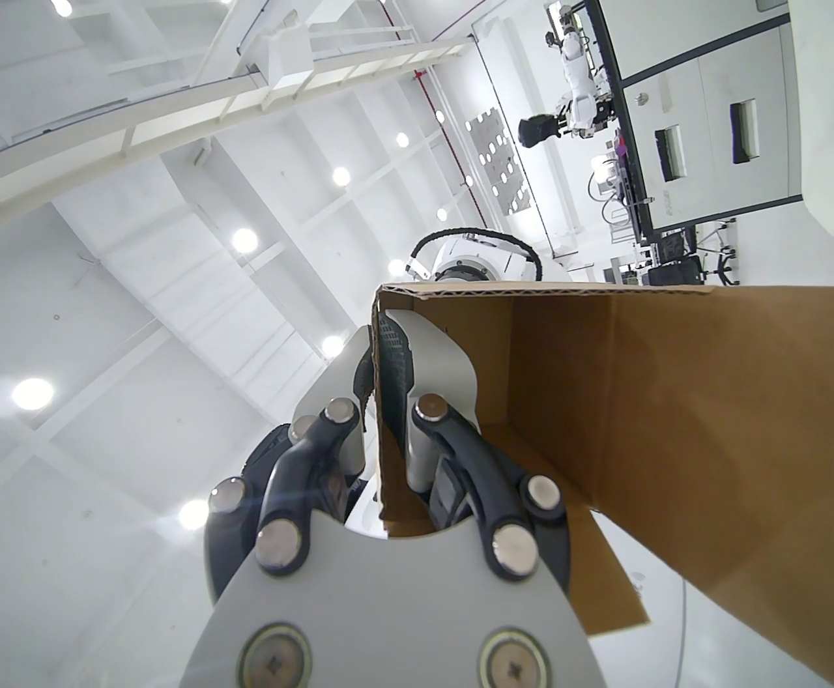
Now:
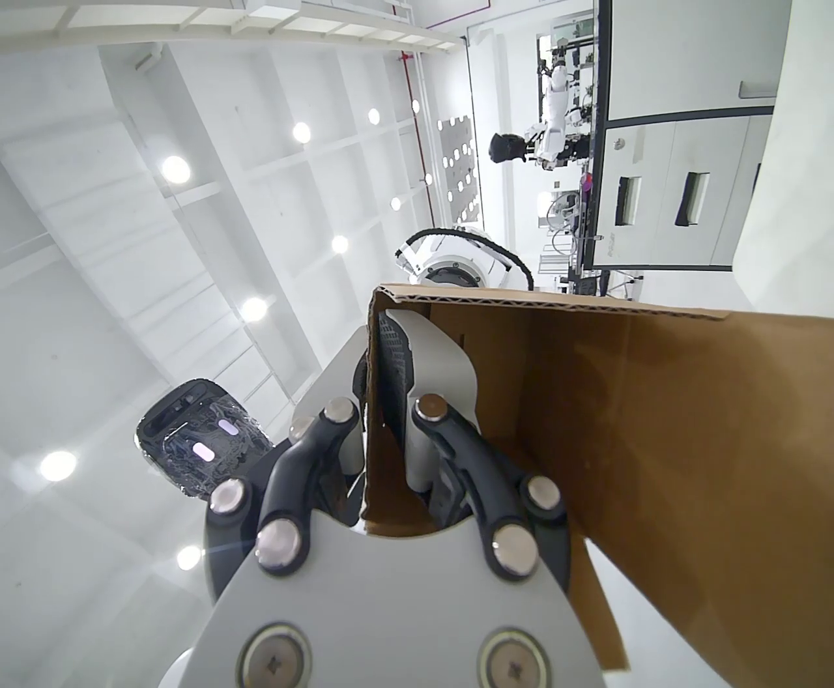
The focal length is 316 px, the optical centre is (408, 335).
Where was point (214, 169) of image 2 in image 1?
[276, 230]
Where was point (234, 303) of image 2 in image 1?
[315, 344]
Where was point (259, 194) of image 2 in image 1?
[317, 242]
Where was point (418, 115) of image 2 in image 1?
[444, 124]
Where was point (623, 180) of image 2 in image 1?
[658, 133]
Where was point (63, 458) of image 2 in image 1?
[198, 508]
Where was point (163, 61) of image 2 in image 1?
[214, 152]
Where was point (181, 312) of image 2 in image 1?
[273, 361]
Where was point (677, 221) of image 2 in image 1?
[736, 159]
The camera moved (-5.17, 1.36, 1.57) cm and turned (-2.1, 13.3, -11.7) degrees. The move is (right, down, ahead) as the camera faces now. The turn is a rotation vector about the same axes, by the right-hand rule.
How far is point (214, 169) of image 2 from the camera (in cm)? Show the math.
Match in image 1: (276, 230)
Lens distortion: small
Corrected for the turn = (276, 230) rotated by (2.1, -13.3, 11.7) degrees = (207, 166)
Shift in x = 207 - 214 = -7 px, too small to triangulate
Estimated depth ≈ 417.9 cm
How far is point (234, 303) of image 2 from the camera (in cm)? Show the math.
Match in image 1: (315, 344)
Lens distortion: small
Corrected for the turn = (315, 344) rotated by (2.1, -13.3, 11.7) degrees = (230, 304)
Shift in x = 230 - 234 = -4 px, too small to triangulate
Estimated depth ≈ 454.2 cm
